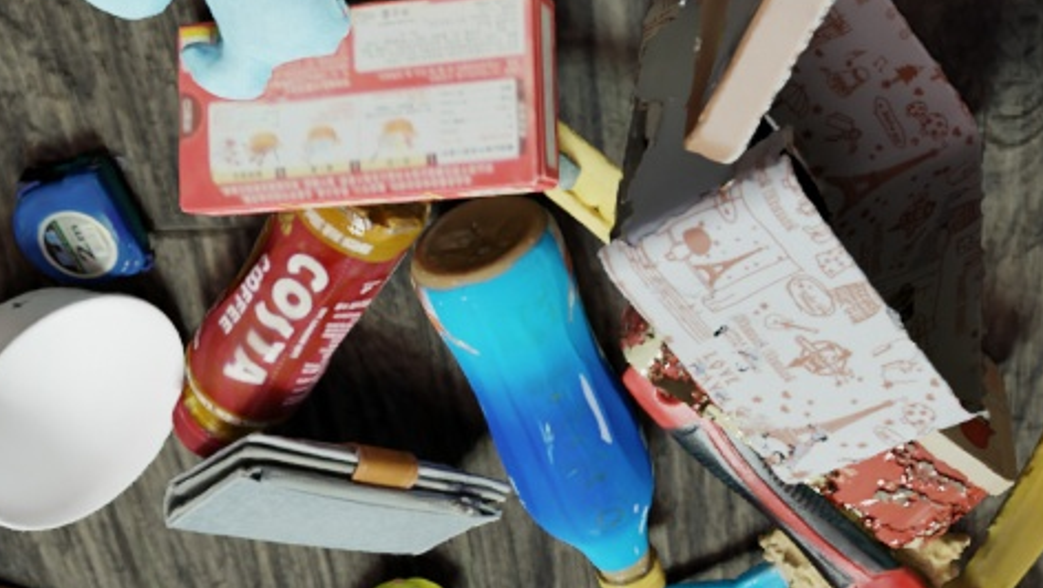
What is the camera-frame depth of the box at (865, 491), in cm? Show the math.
Opposite edges: (630, 391), (1010, 446)
Actual size across the line of sight ~ 16.1 cm
Size in pixels = sqrt((1010 - 630)**2 + (446 - 391)**2) = 384 px
Focal length ~ 2030 px
Depth = focal length * actual size / size in pixels = 2030 * 16.1 / 384 = 85.1 cm
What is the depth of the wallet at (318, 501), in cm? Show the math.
Opposite edges: (176, 477), (499, 518)
Actual size across the line of sight ~ 14.9 cm
Size in pixels = sqrt((499 - 176)**2 + (518 - 477)**2) = 326 px
Depth = focal length * actual size / size in pixels = 2030 * 14.9 / 326 = 92.8 cm
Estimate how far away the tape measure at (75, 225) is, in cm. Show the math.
Opposite edges: (12, 220), (149, 220)
Actual size across the line of sight ~ 5.9 cm
Size in pixels = 149 - 12 = 137 px
Depth = focal length * actual size / size in pixels = 2030 * 5.9 / 137 = 87.4 cm
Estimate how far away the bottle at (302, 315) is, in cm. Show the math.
Opposite edges: (379, 205), (201, 457)
Actual size across the line of sight ~ 13.4 cm
Size in pixels = sqrt((379 - 201)**2 + (457 - 205)**2) = 309 px
Depth = focal length * actual size / size in pixels = 2030 * 13.4 / 309 = 88.0 cm
